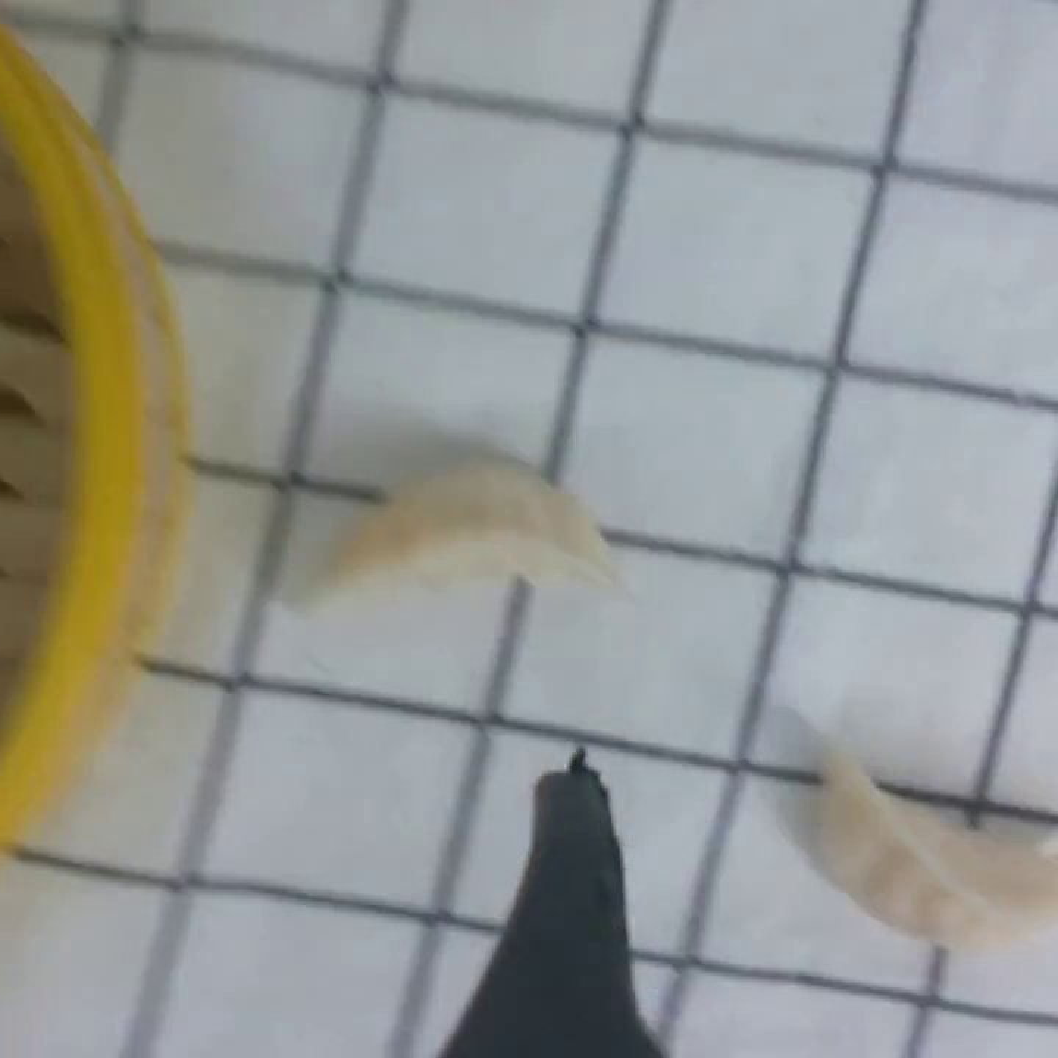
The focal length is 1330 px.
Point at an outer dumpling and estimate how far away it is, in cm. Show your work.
Location: (476, 523)
Endpoints: (453, 471), (460, 581)
Apparent size = sqrt((460 - 453)^2 + (581 - 471)^2) = 110 px
Physical size ≈ 2.0 cm
Depth = focal length * physical size / apparent size = 1330 * 2.0 / 110 = 24.2 cm
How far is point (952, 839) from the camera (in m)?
0.243
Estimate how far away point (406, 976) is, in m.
0.248
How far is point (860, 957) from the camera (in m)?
0.251
